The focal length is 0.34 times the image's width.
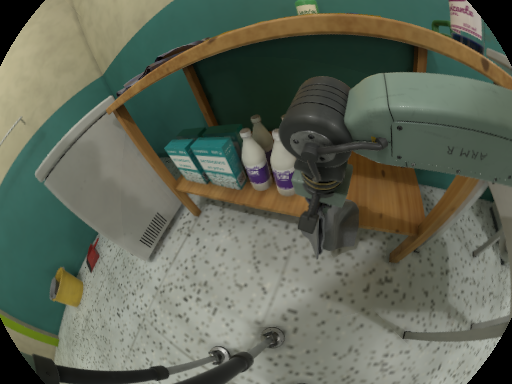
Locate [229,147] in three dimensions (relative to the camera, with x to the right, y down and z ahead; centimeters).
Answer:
(-9.2, -15.4, 57.8)

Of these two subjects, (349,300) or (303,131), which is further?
(349,300)

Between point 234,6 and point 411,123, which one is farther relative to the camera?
point 234,6

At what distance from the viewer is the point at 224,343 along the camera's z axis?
1.744 feet

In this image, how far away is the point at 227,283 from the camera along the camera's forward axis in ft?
2.37

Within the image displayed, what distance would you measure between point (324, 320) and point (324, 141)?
712mm

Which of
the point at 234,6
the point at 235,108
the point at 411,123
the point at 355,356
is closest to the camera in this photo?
the point at 411,123

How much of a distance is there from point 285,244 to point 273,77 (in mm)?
801

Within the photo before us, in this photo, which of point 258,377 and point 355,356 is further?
point 258,377

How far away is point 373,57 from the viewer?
16.55 inches

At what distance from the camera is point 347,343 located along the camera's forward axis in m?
0.42

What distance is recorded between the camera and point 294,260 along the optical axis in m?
0.72

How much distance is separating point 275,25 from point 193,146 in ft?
1.72

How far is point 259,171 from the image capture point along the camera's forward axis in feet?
1.94

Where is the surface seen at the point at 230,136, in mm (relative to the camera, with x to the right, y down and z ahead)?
(-95, -206, 610)

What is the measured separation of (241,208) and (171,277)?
0.58 m

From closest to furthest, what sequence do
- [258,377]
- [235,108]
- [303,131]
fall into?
[303,131], [258,377], [235,108]

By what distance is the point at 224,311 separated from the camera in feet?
2.08

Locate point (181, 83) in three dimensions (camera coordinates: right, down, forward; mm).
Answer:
(-476, -693, 875)

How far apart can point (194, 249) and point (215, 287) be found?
0.26m

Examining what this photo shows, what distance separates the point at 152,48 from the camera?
26.78 inches

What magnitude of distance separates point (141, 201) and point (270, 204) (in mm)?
708

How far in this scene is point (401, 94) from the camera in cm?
6.9
